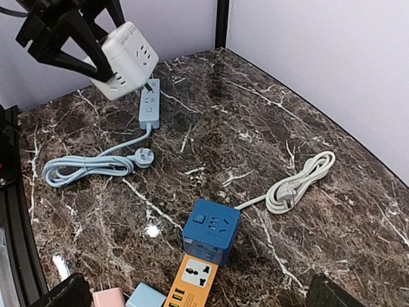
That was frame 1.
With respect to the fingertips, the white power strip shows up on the left side of the frame.
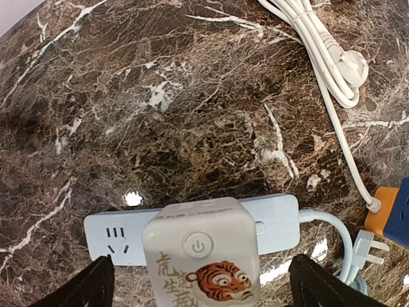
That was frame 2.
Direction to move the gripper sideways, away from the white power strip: right.
